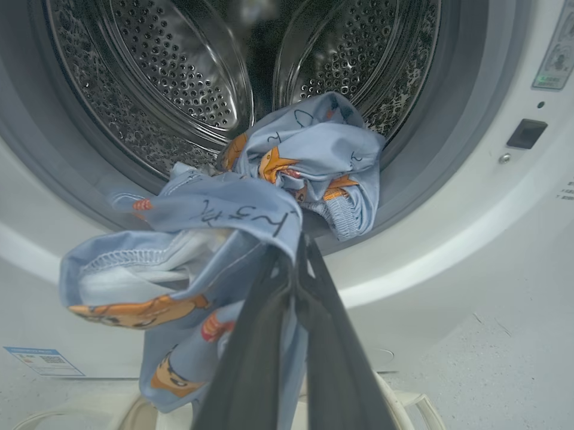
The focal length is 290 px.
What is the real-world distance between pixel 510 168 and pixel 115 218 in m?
0.337

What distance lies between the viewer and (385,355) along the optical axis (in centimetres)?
44.0

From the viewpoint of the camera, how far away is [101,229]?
0.256 meters

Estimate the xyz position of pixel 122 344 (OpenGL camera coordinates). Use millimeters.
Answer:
(-202, -159, -368)

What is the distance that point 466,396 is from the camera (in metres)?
0.546

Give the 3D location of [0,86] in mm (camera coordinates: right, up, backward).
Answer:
(-177, 79, -179)

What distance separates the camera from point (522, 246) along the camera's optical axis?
10.28 inches

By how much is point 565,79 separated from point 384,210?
0.148m

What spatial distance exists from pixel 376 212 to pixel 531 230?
0.140m

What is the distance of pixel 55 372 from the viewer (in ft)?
1.449

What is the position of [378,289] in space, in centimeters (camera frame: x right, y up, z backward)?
(10.0, -8.2, -32.1)

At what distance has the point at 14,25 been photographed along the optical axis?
7.03 inches

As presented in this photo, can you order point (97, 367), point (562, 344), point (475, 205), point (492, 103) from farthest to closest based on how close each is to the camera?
point (562, 344)
point (97, 367)
point (475, 205)
point (492, 103)

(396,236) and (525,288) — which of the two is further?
(525,288)

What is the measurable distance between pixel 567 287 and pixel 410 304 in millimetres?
819

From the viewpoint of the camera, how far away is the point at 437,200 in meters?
0.243

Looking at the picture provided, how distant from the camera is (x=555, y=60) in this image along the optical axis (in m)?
0.160

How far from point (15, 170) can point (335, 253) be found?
0.260 meters

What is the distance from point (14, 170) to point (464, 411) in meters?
0.731

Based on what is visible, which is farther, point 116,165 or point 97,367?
point 97,367

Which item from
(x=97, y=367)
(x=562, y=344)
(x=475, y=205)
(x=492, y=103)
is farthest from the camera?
(x=562, y=344)

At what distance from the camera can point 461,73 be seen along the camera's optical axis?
0.171 meters

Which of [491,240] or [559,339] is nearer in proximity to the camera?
[491,240]
